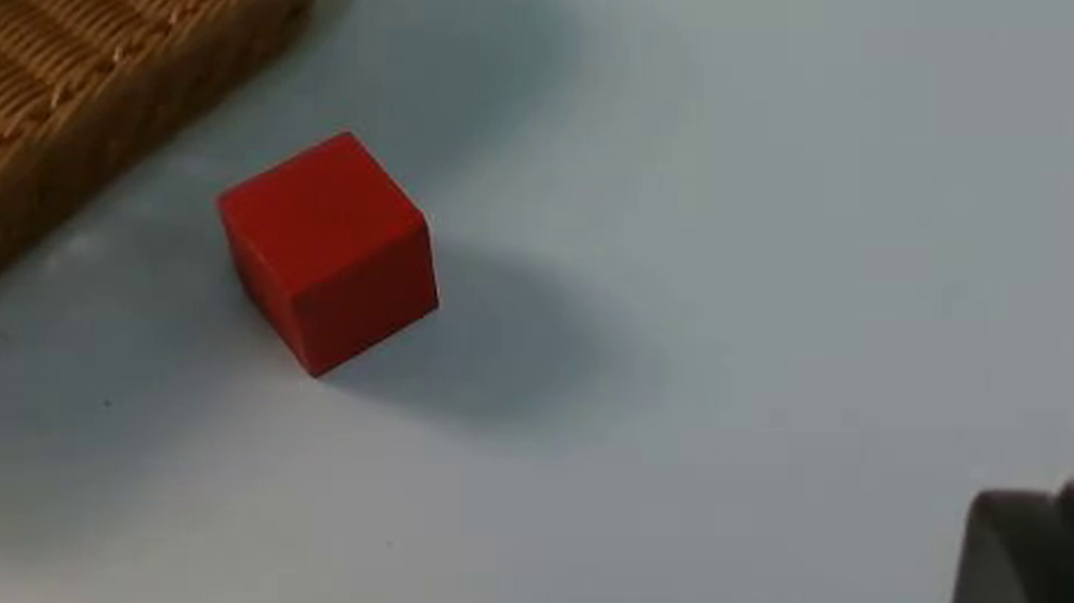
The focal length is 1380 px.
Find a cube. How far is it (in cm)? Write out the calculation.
Location: (328, 240)
Edges: (284, 164), (383, 338)
Apparent size = √((383 − 284)² + (338 − 164)²) = 200 px
True size ≈ 6.5 cm
Depth = focal length × true size ÷ apparent size = 1380 × 6.5 ÷ 200 = 44.9 cm
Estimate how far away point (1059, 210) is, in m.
0.492
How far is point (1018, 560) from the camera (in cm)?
10.4
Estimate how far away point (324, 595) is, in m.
0.403
